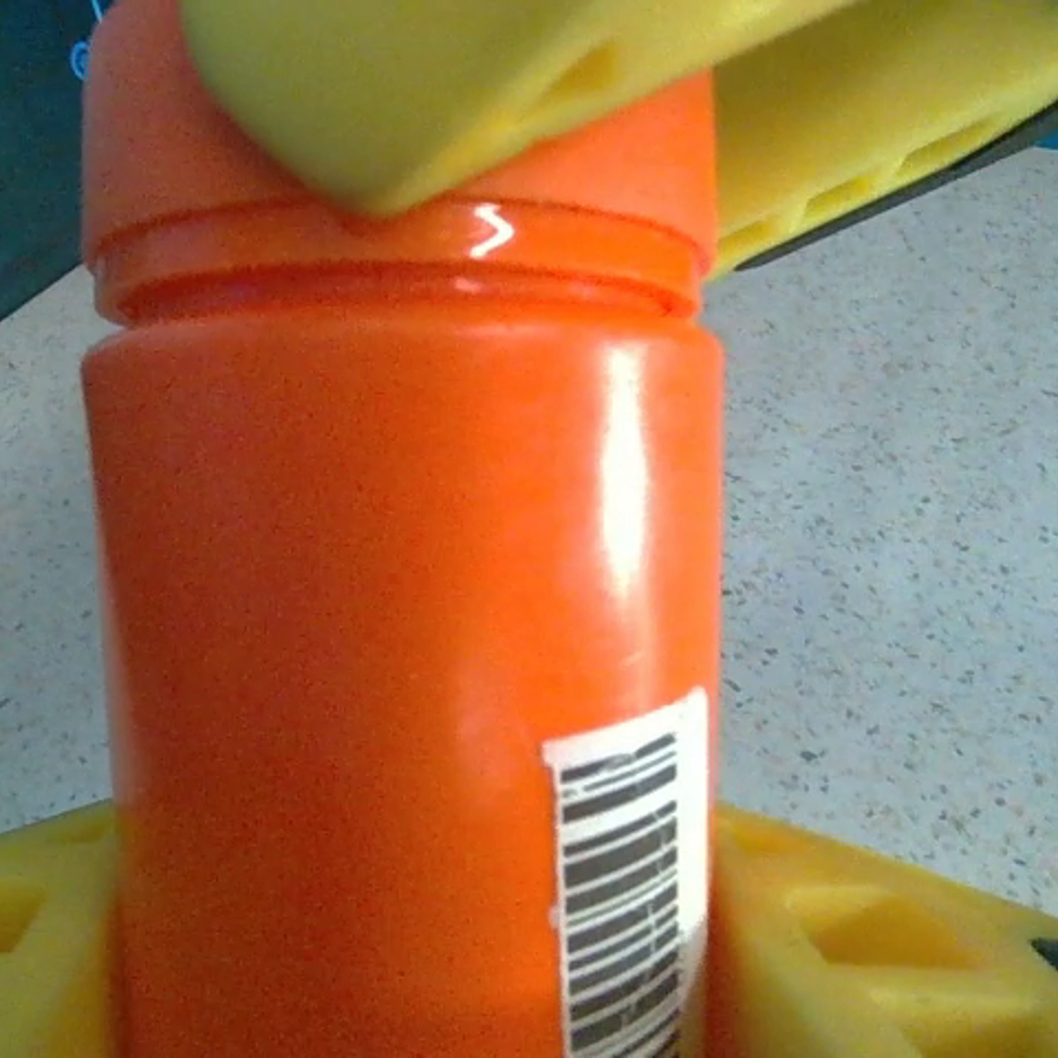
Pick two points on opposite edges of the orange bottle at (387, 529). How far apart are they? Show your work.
Real size ≈ 4.3 cm
Edge pixels: (100, 529), (719, 529)
Size in the image = 719 − 100 = 619 px
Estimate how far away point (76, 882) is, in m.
0.068
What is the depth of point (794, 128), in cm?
7.3
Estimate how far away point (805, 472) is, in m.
0.309
